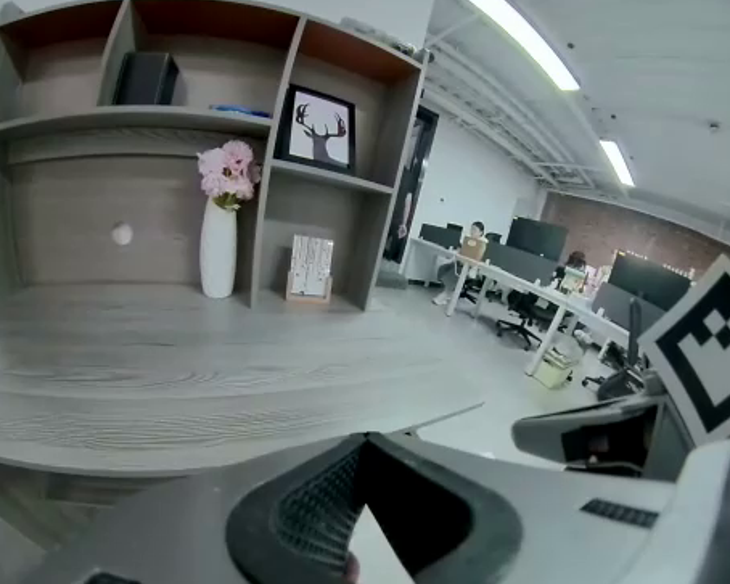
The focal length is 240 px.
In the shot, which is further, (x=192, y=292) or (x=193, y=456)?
(x=192, y=292)

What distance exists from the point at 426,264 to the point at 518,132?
8.373 feet

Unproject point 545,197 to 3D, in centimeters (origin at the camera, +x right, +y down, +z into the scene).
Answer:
(372.5, -202.8, 427.6)

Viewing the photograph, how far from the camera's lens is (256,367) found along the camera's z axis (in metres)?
0.294

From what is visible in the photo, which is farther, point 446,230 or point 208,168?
point 446,230

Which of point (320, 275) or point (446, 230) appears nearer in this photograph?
point (320, 275)

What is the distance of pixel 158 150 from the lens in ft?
1.168

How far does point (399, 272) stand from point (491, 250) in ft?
5.087

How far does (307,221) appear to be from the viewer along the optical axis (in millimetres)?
562

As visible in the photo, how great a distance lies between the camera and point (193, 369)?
25.7 cm

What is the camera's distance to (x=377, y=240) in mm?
536

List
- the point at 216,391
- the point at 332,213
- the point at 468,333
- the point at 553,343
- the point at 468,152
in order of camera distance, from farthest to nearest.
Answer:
1. the point at 468,152
2. the point at 468,333
3. the point at 553,343
4. the point at 332,213
5. the point at 216,391

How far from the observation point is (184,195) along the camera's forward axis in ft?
1.391

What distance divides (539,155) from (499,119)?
115.3 centimetres

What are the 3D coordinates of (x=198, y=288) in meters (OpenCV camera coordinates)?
(-0.367, -0.013, 0.475)

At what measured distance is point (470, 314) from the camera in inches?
125.13

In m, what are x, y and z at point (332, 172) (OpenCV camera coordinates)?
(-0.058, -0.217, 0.420)

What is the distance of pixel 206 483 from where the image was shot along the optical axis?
5.5cm

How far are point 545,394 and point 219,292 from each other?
7.470 feet

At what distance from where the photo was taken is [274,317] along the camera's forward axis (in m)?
0.439

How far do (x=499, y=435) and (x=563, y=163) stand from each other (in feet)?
14.452

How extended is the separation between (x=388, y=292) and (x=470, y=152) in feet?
8.495

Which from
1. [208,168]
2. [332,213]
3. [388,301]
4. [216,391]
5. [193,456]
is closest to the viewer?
[193,456]
